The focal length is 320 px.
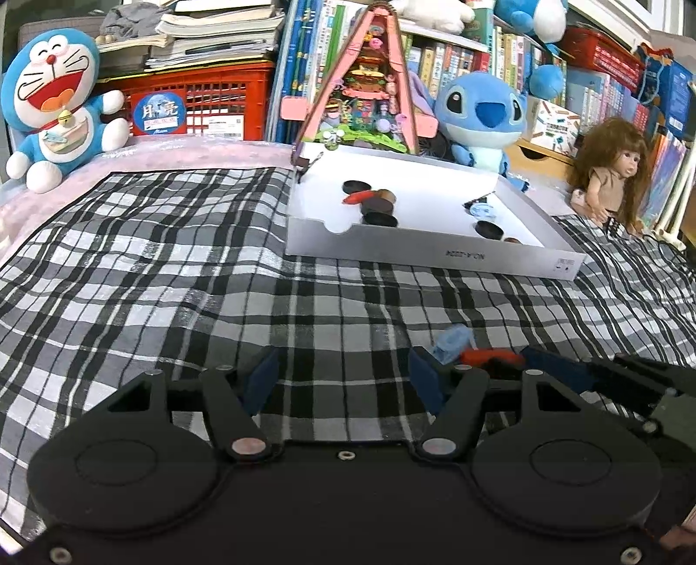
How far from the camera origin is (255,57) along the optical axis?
374 millimetres

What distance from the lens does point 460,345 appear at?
0.19 metres

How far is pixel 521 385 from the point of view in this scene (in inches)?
3.29

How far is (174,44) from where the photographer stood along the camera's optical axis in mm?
354

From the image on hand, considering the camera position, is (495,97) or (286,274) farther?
(495,97)

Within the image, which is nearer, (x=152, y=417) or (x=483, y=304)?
(x=152, y=417)

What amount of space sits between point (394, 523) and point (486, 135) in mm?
477

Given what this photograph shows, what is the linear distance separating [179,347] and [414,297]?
0.16m

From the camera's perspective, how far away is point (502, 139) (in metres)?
0.41

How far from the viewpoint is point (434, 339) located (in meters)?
0.20

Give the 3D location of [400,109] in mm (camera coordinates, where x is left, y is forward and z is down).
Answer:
(-72, 391, -220)

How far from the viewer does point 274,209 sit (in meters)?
0.29

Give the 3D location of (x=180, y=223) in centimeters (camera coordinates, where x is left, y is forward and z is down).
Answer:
(14.6, 25.9, -4.5)

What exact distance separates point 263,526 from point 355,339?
0.15 metres

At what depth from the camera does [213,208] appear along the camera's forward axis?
0.28 m

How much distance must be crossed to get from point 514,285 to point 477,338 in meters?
0.09

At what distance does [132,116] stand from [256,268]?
451mm

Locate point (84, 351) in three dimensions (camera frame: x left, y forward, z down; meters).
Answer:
(0.154, 0.141, 0.046)

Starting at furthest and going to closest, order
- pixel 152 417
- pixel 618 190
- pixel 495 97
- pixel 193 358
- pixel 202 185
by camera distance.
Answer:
pixel 618 190
pixel 495 97
pixel 202 185
pixel 193 358
pixel 152 417

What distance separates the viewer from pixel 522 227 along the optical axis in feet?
1.20

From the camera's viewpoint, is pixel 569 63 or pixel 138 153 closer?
pixel 138 153

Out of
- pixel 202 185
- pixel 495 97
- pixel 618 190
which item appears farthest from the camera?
pixel 618 190

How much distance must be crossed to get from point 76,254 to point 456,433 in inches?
11.75
